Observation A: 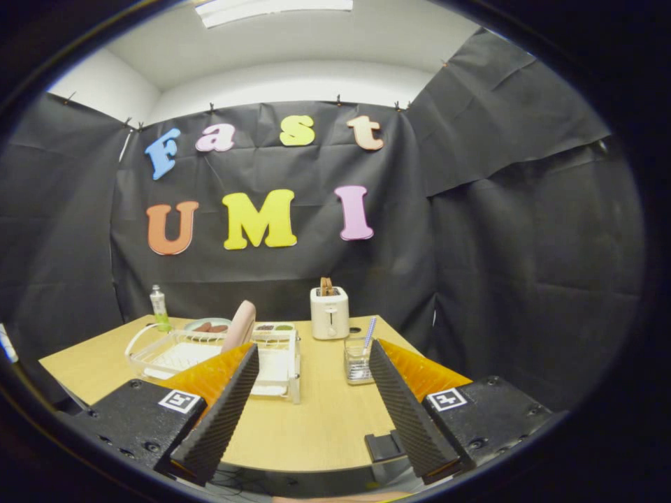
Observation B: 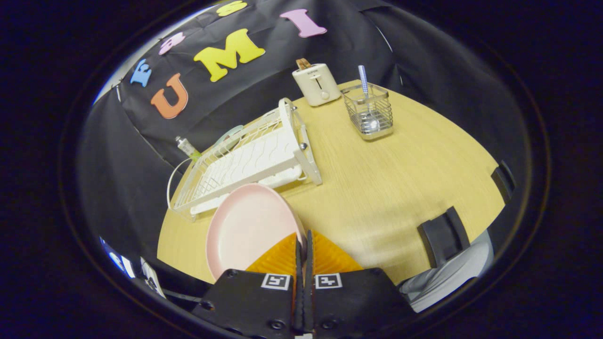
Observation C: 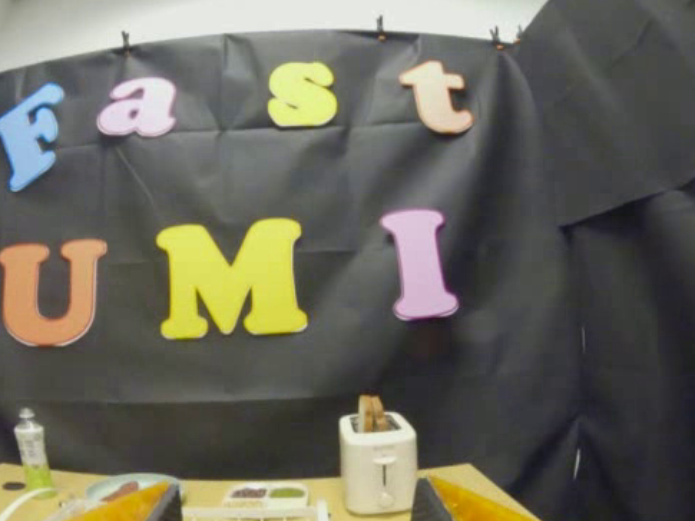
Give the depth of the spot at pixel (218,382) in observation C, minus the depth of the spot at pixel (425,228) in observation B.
34.6 inches.
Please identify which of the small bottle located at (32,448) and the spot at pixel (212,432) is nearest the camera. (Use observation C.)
The small bottle located at (32,448).
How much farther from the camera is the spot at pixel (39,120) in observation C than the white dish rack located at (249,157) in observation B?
26.1 inches.
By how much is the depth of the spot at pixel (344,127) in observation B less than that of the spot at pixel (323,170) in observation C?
31.6 inches.
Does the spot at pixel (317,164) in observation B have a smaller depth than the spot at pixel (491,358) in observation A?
Yep.
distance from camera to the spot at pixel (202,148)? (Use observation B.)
33.6 inches.
